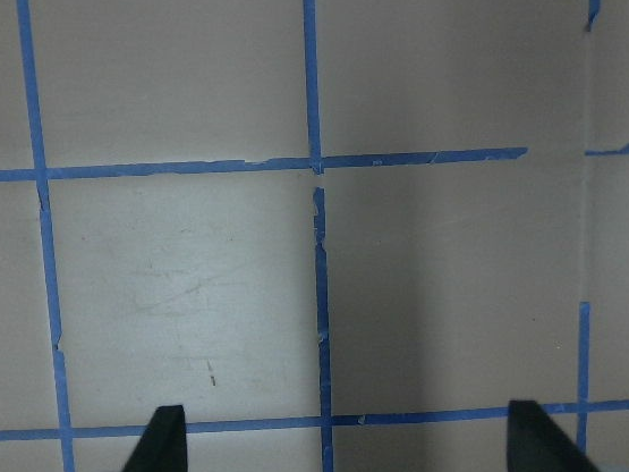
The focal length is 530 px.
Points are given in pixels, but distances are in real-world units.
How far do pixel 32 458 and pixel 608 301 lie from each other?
1.817 feet

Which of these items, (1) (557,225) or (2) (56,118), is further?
(1) (557,225)

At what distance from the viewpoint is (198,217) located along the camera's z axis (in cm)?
46.3

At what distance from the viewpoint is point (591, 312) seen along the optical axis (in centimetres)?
49.1

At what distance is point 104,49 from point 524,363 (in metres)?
0.467

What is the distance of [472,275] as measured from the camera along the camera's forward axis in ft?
1.578

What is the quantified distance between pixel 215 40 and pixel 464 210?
0.860 feet

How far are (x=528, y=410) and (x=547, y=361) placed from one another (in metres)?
0.399

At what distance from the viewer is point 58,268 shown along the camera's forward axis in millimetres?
465

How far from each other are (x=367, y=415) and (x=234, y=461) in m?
0.133

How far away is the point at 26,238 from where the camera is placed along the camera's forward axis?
1.507 feet

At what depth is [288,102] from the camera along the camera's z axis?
45.2 centimetres

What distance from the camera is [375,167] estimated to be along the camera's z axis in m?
0.463

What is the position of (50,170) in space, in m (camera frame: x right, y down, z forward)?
(-0.230, -0.057, 0.452)

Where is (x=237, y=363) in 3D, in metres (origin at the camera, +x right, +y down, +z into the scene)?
(-0.071, 0.117, 0.484)

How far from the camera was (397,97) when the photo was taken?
455 mm

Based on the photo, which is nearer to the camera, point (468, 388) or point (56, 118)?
point (56, 118)

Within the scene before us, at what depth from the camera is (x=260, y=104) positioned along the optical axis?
1.480 ft

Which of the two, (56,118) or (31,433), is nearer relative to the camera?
(56,118)

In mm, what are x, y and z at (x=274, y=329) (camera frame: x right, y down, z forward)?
(-36, 85, 481)

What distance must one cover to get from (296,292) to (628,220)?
0.306 metres
